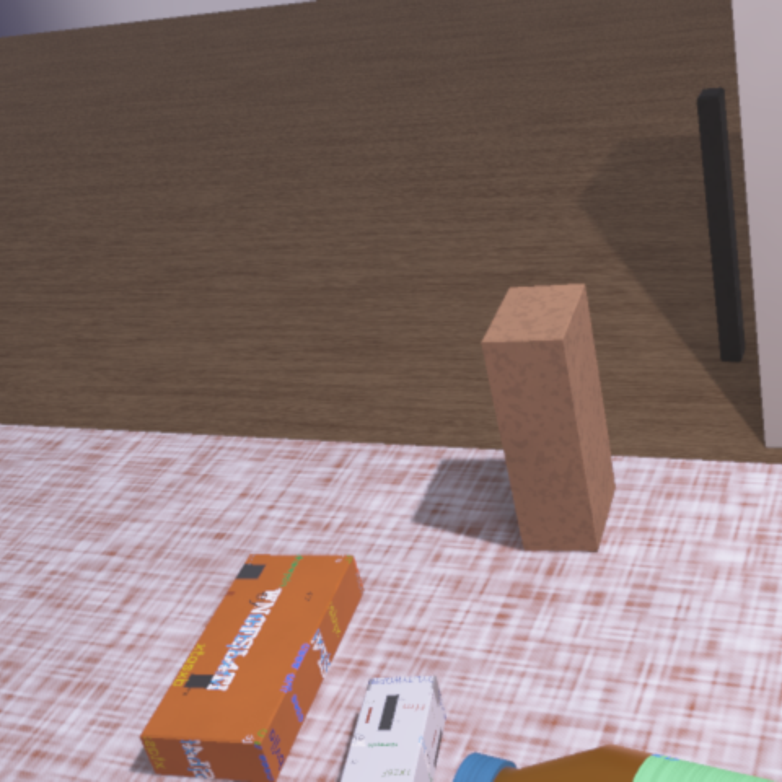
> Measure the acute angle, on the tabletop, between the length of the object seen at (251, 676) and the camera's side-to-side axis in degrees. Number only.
73
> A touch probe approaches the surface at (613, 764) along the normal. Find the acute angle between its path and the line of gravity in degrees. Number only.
13
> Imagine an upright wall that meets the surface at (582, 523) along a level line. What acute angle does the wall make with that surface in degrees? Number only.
0
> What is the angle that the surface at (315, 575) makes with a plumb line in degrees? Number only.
90
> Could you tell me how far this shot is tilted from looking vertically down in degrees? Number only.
61
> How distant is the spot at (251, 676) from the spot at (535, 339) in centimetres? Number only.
18
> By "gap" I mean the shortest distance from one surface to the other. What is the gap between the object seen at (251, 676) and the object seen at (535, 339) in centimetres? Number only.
8
